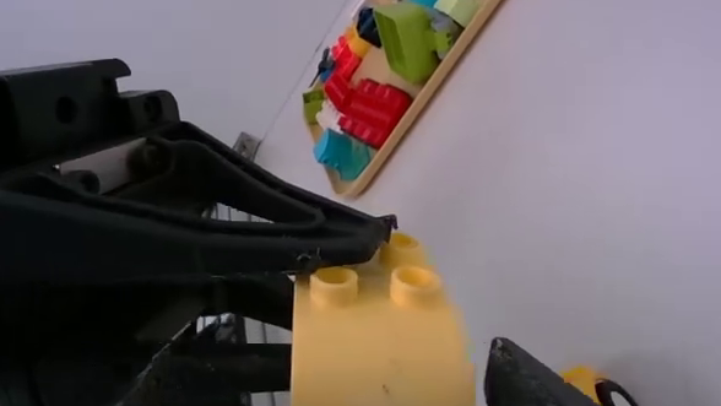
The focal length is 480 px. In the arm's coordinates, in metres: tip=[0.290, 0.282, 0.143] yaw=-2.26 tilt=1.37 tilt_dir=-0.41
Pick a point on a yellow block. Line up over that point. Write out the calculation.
Yellow block: pixel (383, 388)
Where the gripper would land: below the picture
Gap right in the picture ≈ 0.015 m
Gap up in the picture ≈ -0.009 m, after correcting for the viewing angle (in raw pixels, the point is above the landing spot)
Picture right, in the arm's axes = (cos(yaw), sin(yaw)) = (cos(-2.26), sin(-2.26)) = (-0.636, -0.772)
Picture up, in the arm's axes = (-sin(yaw), cos(yaw)) = (0.772, -0.636)
Move = gap right × picture right + gap up × picture up = 0.015 × (-0.636, -0.772) + (-0.009) × (0.772, -0.636) = (-0.016, -0.006) m
Goal = tip + move = (0.290, 0.282) + (-0.016, -0.006) = (0.274, 0.276) m
Distance to move = √((-0.016)² + (-0.006)²) = 0.017 m
Lined up already (within 0.02 m)? 0.017 < 0.02, so yes
